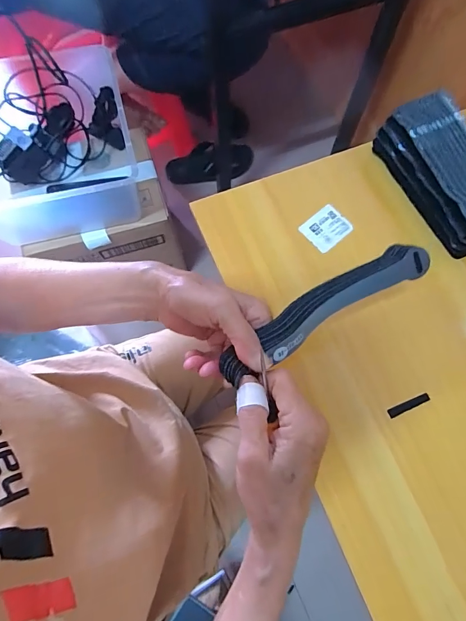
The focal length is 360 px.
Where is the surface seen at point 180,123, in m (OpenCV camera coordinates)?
(-0.153, -0.556, 1.107)

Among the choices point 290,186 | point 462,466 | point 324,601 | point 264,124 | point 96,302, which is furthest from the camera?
point 264,124

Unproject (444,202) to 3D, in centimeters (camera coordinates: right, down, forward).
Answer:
(26.7, -13.5, 43.7)

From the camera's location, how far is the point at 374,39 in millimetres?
807

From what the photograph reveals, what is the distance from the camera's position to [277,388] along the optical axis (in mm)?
242

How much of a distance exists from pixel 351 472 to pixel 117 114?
2.540 feet

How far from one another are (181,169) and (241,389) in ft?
3.299

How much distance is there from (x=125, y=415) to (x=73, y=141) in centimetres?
66.9

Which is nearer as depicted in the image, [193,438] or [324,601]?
[193,438]

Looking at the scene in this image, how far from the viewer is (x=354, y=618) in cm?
65.0

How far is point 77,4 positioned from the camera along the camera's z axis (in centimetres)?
63.1

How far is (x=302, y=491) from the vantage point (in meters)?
0.229

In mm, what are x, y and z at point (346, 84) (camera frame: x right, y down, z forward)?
(329, -646, 1029)

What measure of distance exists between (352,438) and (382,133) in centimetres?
40.2

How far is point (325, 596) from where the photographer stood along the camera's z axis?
0.699 meters

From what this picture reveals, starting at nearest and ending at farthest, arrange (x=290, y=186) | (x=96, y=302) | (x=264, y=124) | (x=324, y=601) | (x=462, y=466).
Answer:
1. (x=96, y=302)
2. (x=462, y=466)
3. (x=290, y=186)
4. (x=324, y=601)
5. (x=264, y=124)

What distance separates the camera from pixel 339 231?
0.474m

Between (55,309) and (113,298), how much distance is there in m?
0.058

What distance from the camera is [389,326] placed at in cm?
43.0

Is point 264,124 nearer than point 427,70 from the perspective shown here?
No

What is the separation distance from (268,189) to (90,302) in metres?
0.304

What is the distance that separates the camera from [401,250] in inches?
11.84
